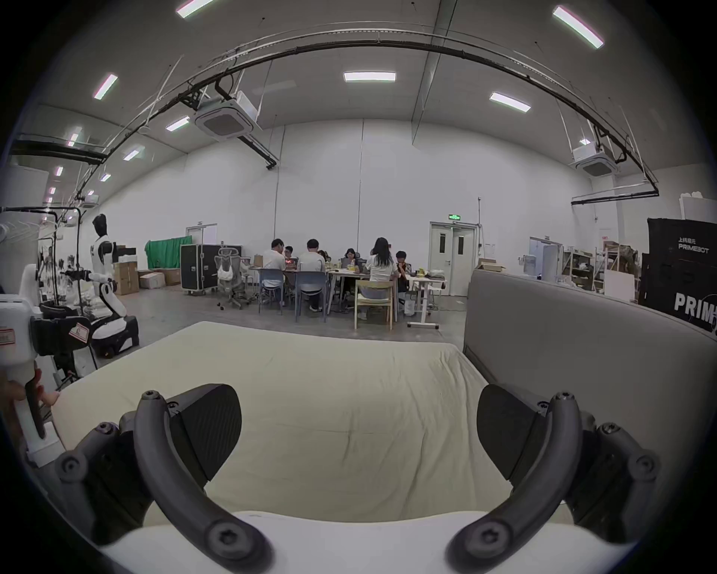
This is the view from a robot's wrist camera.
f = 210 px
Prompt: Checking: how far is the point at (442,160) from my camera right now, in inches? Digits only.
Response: 215.3

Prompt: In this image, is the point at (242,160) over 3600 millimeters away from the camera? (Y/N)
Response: Y

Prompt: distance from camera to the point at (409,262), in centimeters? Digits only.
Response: 602.0

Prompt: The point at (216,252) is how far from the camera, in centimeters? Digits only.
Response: 494.0

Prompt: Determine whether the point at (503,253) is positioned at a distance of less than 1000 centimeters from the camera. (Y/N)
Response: Y

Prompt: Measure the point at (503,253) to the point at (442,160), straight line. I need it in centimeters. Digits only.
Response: 348.6

